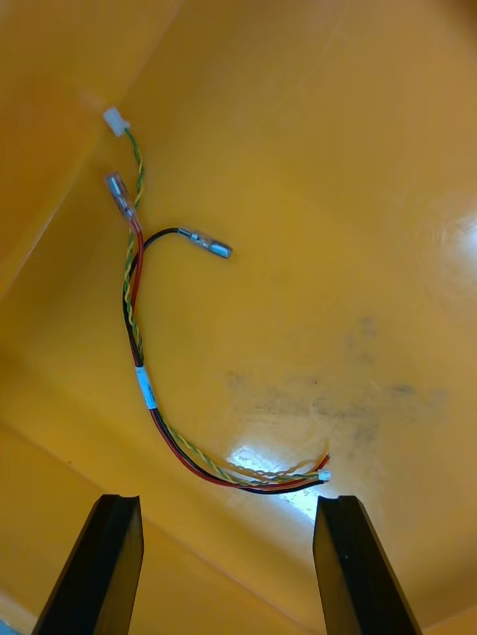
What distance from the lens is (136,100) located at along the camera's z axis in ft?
0.453

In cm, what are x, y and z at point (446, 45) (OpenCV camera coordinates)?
(6.8, -8.6, 12.2)

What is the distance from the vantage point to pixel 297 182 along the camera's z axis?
0.468 feet

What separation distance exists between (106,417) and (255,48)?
0.170m

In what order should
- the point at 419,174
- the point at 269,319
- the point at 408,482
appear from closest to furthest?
the point at 419,174 < the point at 269,319 < the point at 408,482

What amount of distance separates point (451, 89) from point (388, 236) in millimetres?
50

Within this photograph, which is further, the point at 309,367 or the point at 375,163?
the point at 309,367

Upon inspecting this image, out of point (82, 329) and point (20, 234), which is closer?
point (20, 234)

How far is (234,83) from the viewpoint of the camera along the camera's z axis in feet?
0.435

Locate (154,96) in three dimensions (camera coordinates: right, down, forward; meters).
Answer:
(-0.027, -0.078, 0.137)

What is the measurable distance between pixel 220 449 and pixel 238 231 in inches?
4.27

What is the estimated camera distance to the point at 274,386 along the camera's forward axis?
6.98 inches

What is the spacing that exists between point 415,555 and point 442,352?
0.124 m

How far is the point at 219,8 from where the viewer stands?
4.92 inches

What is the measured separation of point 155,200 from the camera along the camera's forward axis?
5.95 inches

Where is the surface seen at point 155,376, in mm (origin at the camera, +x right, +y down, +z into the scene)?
(-35, 28, 183)

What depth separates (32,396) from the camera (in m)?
0.197

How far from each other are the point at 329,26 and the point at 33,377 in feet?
0.625

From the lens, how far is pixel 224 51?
12.9cm

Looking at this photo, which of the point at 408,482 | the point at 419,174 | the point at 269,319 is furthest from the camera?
the point at 408,482

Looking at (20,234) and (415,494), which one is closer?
(20,234)

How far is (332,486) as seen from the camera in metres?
0.196
